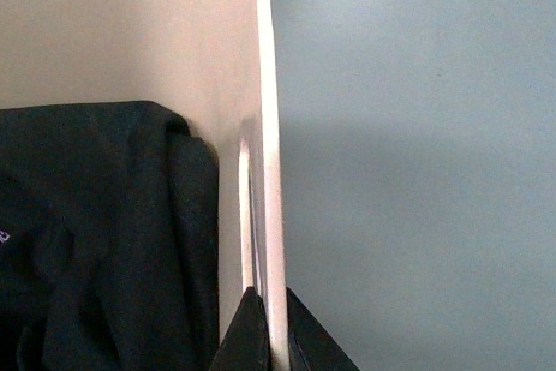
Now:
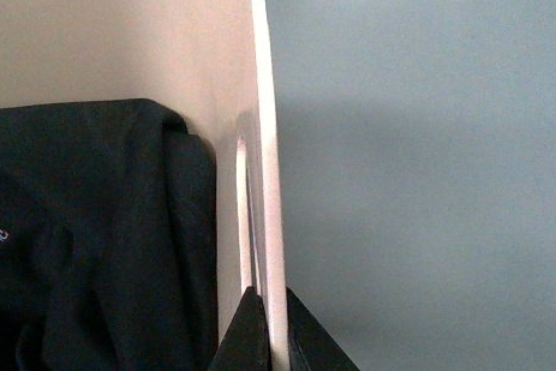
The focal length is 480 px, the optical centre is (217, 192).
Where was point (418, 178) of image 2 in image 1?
[388, 205]
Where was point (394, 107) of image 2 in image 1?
[367, 139]
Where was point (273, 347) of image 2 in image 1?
on the gripper
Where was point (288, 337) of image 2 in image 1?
on the gripper
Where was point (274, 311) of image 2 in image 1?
on the gripper
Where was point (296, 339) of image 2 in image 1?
on the gripper
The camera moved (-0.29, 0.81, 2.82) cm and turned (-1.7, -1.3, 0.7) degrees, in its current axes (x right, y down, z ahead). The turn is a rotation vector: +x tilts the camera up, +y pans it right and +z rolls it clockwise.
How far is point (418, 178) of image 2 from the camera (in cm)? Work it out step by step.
In image 1: (388, 205)
Lens distortion: small
Corrected for the turn = (388, 205) rotated by (1.7, 1.3, -0.7) degrees = (400, 189)
Shift in x = 400 - 418 = -18 px
Pixels from centre = 400 - 217 = 183 px
Depth = (focal length * move right - pixels from centre * move ahead) / shift = (480 * (-0.29) - 183 * 2.82) / (-18) = (-139.2 - 516.06) / (-18) = -655.26 / (-18) = 36.4 cm
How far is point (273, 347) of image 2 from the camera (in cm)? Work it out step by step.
In image 1: it moves with the camera, so can't triangulate
Depth by eye: about 7.9 cm
